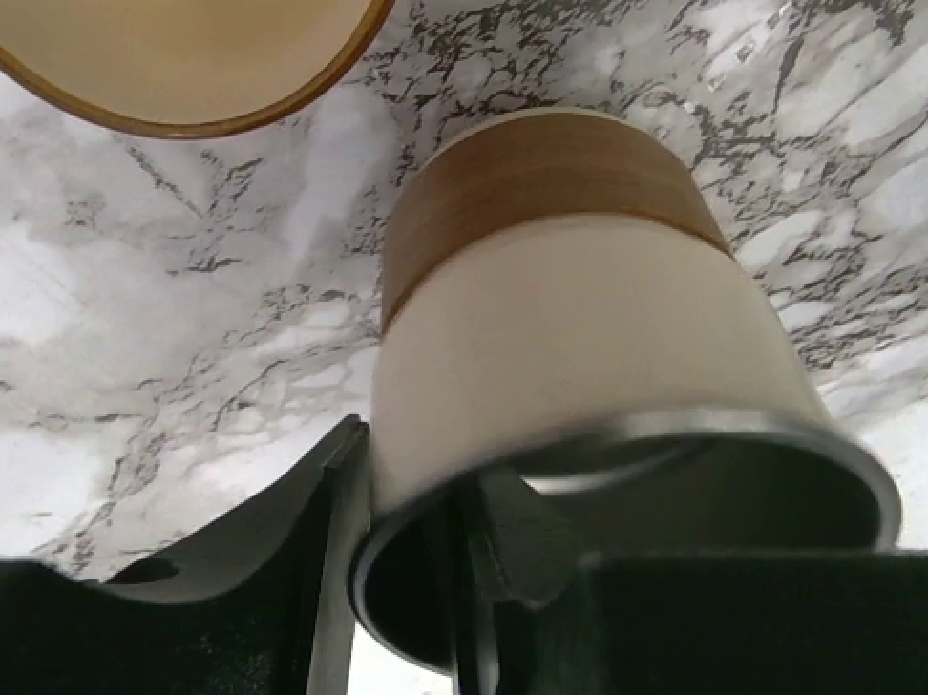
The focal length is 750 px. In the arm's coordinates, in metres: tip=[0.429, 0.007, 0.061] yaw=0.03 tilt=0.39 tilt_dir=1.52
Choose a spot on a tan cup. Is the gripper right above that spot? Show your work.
Tan cup: pixel (178, 41)
Where the gripper would land: (406, 429)
Error right in the image ≈ -0.028 m
Error up in the image ≈ 0.075 m
Image right, in the arm's axes = (cos(yaw), sin(yaw)) = (cos(0.03), sin(0.03)) = (1.000, 0.030)
Image up, in the arm's axes = (-sin(yaw), cos(yaw)) = (-0.030, 1.000)
Move = error right × image right + error up × image up = -0.028 × (1.000, 0.030) + 0.075 × (-0.030, 1.000) = (-0.030, 0.074) m
New position = tip + move = (0.429, 0.007) + (-0.030, 0.074) = (0.399, 0.081) m
Length of the move = √((-0.030)² + 0.074²) = 0.080 m
Lined up (within 0.02 m)? 0.080 ≥ 0.02, so no
